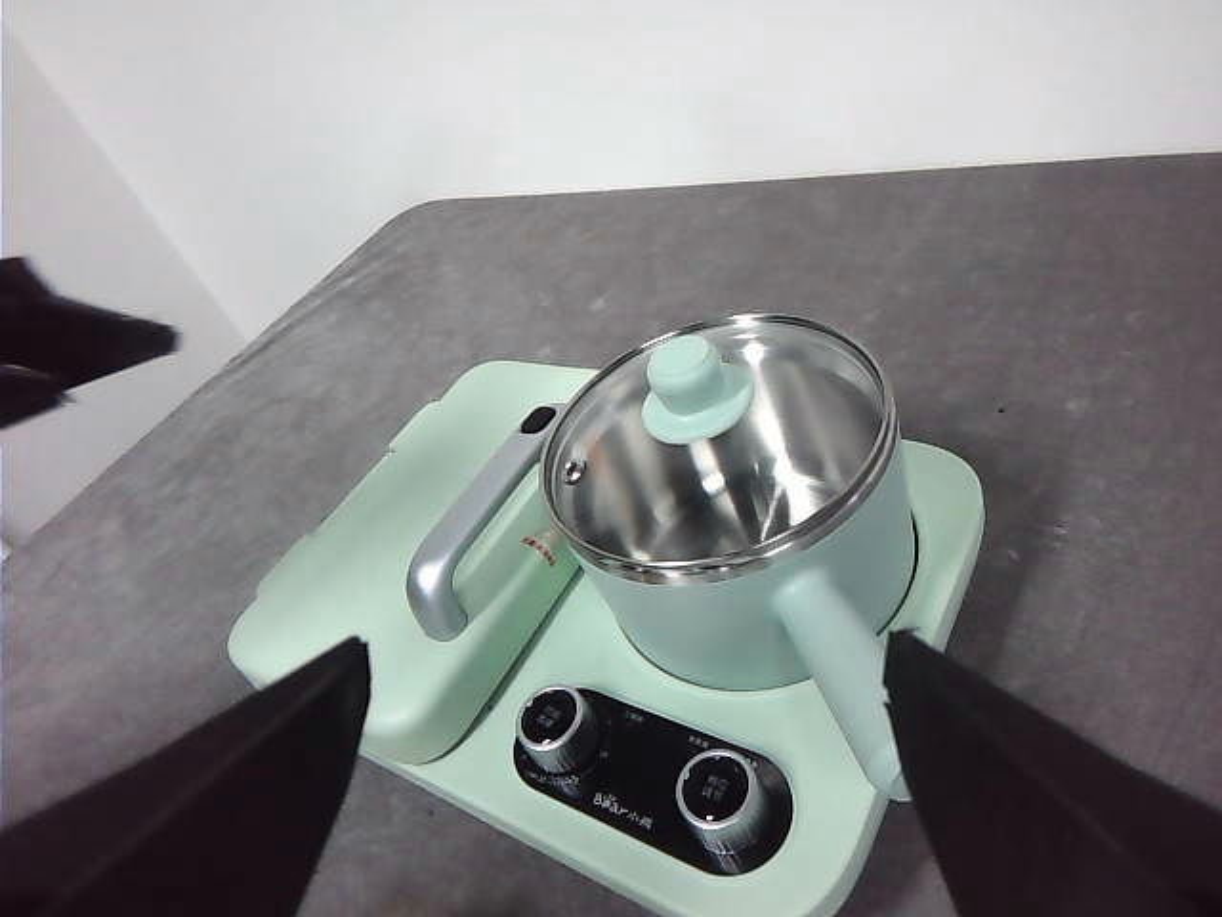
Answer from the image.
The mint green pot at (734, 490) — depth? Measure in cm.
34.8
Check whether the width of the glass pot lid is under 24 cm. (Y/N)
Y
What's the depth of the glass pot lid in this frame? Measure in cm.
34.5
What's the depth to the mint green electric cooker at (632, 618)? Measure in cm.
37.9
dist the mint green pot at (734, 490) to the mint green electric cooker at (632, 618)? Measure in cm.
7.8
